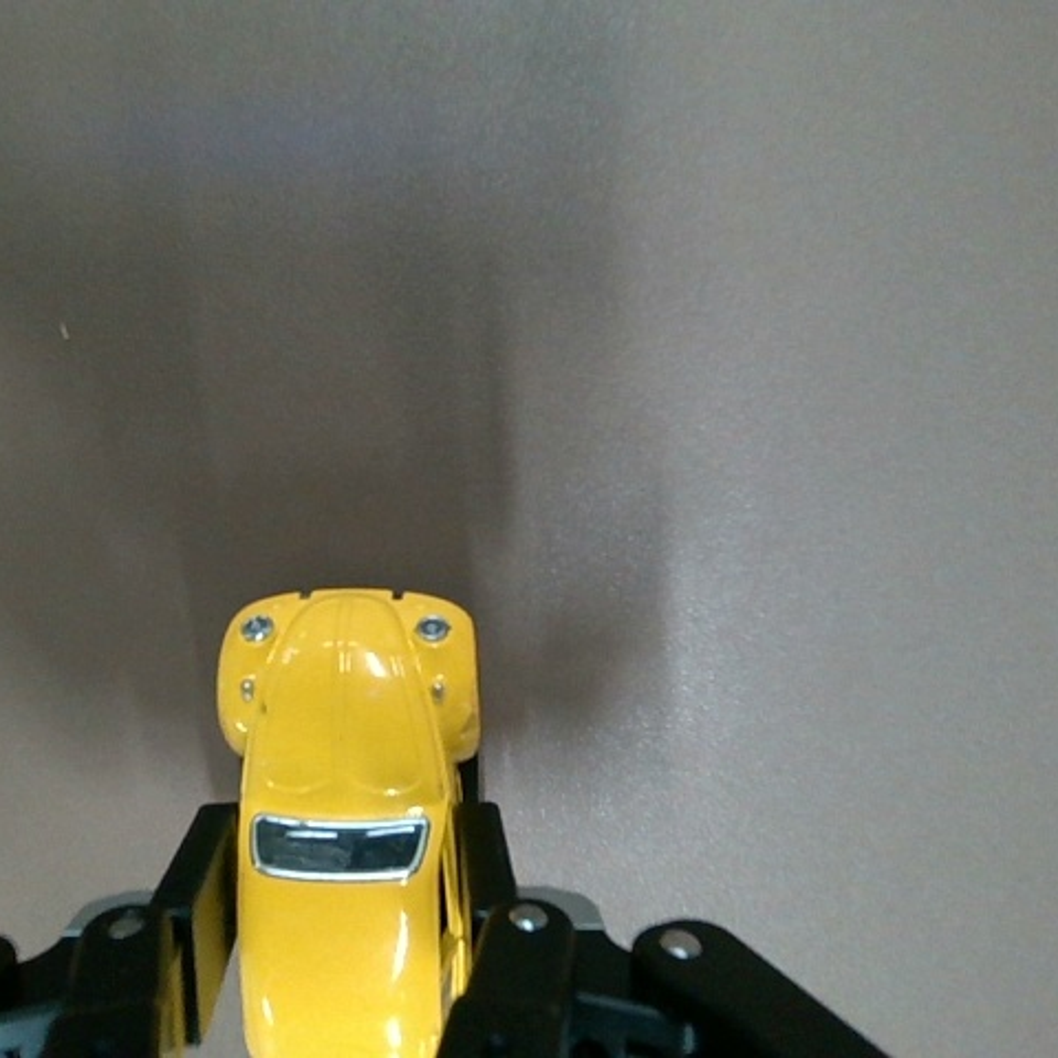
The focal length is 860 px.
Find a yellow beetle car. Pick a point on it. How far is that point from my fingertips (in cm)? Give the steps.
Where the fingertips would meet: pixel (350, 843), depth ~ 16.4 cm
Yellow beetle car: pixel (349, 684), depth ~ 13.8 cm
Forward = object depth - fingertip depth = 13.8 - 16.4 = -2.6 cm
Right of the fingertips ~ 0.2 cm
Down from the fingertips ~ -3.5 cm
Total distance = sqrt(forward**2 + right**2 + down**2) = sqrt((-2.6)**2 + 0.2**2 + (-3.5)**2) = 4.4 cm
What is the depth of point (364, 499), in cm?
16.0
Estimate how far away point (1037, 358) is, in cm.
14.5
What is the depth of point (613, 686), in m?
0.162
